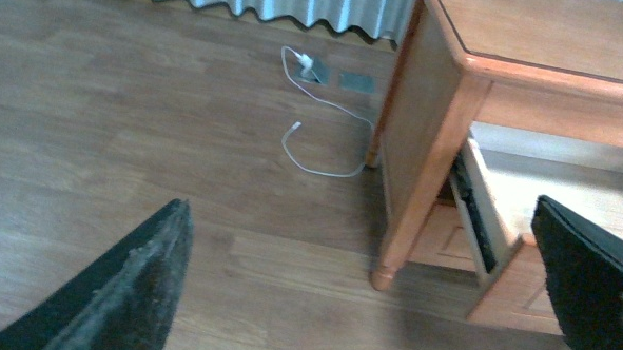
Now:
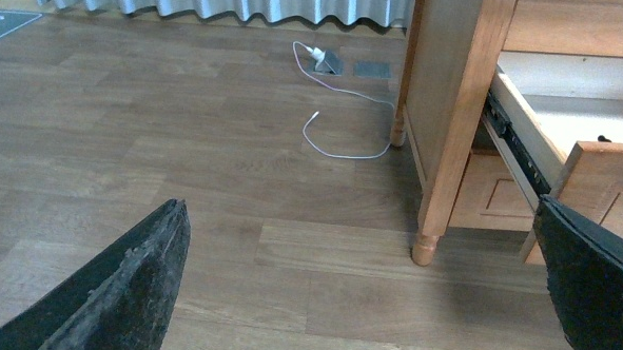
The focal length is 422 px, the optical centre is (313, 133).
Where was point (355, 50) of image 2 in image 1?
[342, 59]
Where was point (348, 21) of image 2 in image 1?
[339, 28]
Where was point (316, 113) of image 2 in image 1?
[298, 123]
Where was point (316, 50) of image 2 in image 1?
[304, 56]
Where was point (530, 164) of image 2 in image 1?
[482, 235]
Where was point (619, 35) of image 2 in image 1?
[577, 121]
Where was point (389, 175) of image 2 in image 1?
[360, 195]
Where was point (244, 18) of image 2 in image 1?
[236, 12]
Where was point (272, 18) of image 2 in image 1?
[264, 15]
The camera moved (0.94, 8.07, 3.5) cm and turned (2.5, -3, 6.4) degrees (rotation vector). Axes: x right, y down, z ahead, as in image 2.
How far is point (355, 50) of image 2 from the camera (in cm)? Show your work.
Match in image 1: (342, 59)
Lens distortion: small
Without the rotation = (342, 59) rotated by (-2.5, 3, -6.4) degrees = (357, 74)
Disparity in y = 74 - 50 = 24 px
Pixels from centre = 74 - 133 = -59 px
Depth = (focal length × move down - pixels from centre × move ahead) / disparity = (422 × 8.07 - (-59) × 3.5) / 24 = (3405.54 - (-206.5)) / 24 = 3612.04 / 24 = 150.5 cm
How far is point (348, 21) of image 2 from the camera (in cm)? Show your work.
Match in image 1: (339, 28)
Lens distortion: small
Without the rotation = (339, 28) rotated by (-2.5, 3, -6.4) degrees = (350, 44)
Disparity in y = 44 - 21 = 23 px
Pixels from centre = 44 - 133 = -89 px
Depth = (focal length × move down - pixels from centre × move ahead) / disparity = (422 × 8.07 - (-89) × 3.5) / 23 = (3405.54 - (-311.5)) / 23 = 3717.04 / 23 = 161.6 cm
